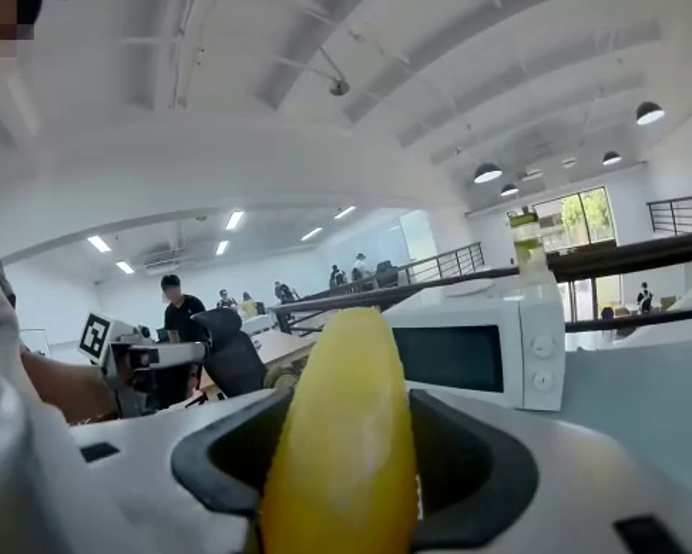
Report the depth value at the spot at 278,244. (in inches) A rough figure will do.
261
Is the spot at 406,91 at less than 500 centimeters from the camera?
Yes
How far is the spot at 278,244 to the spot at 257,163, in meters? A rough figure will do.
4.47
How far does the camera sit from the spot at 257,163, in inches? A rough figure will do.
91
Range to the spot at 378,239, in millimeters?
6052
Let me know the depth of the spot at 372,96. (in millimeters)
2082
